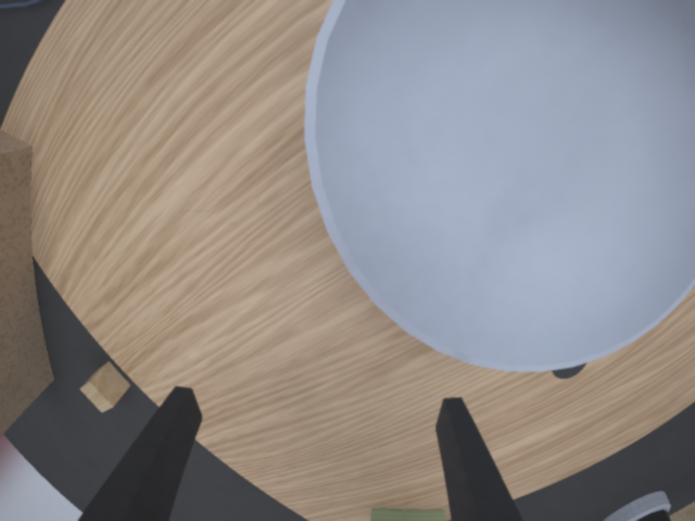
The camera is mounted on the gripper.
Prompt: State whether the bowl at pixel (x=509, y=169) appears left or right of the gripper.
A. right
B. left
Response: A

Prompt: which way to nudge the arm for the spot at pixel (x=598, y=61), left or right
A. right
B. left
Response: A

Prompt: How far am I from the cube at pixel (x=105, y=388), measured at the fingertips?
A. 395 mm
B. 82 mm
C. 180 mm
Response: C

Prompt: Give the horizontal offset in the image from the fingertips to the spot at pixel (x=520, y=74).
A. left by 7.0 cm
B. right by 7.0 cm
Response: B

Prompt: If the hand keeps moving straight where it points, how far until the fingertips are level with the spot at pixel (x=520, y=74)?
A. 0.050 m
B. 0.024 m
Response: A

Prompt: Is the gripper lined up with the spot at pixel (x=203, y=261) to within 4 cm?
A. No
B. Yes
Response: A

